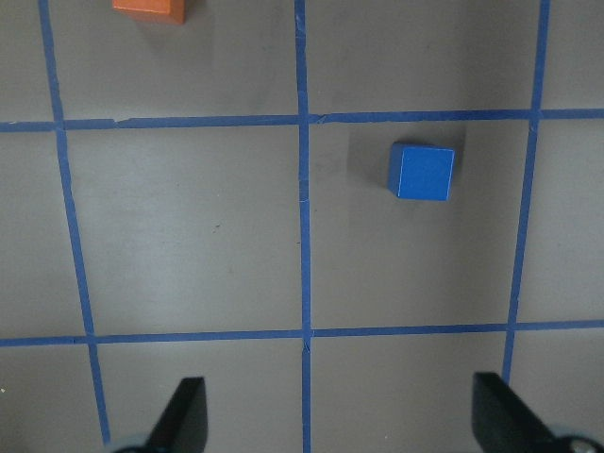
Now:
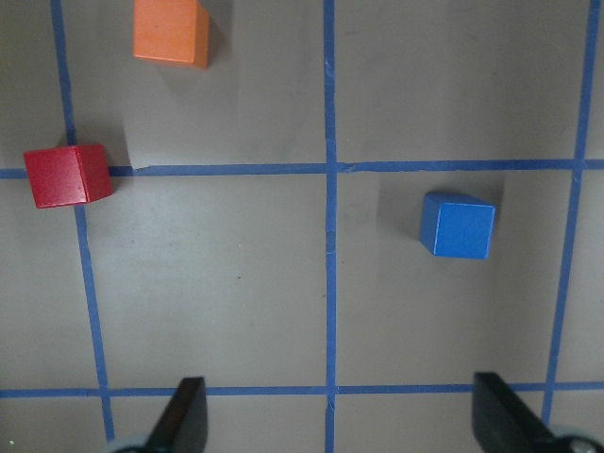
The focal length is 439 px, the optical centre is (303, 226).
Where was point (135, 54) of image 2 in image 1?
[114, 5]
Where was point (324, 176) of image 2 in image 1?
[296, 127]
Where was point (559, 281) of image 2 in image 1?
[518, 226]
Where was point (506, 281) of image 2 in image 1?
[469, 227]
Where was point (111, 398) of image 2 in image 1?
[98, 345]
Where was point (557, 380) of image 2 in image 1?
[518, 321]
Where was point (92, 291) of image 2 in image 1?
[78, 241]
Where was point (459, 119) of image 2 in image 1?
[422, 71]
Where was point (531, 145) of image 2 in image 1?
[490, 96]
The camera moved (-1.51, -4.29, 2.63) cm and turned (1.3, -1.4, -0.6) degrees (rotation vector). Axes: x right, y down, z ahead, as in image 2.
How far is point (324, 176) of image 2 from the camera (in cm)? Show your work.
Same point in image 1: (296, 127)
Lens distortion: small
Corrected for the turn = (296, 127) rotated by (-1.3, 1.4, 0.6) degrees = (308, 137)
Shift in y = 137 - 176 = -39 px
Pixels from centre = 137 - 226 = -89 px
Depth = (focal length * move down - pixels from centre * move ahead) / shift = (439 * (-4.29) - (-89) * 2.63) / (-39) = (-1883.31 - (-234.07)) / (-39) = -1649.24 / (-39) = 42.3 cm
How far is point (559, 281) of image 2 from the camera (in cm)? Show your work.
Same point in image 1: (518, 226)
Lens distortion: small
Corrected for the turn = (518, 226) rotated by (-1.3, 1.4, 0.6) degrees = (531, 238)
Shift in y = 238 - 281 = -43 px
Pixels from centre = 238 - 226 = 12 px
Depth = (focal length * move down - pixels from centre * move ahead) / shift = (439 * (-4.29) - 12 * 2.63) / (-43) = (-1883.31 - 31.56) / (-43) = -1914.87 / (-43) = 44.5 cm
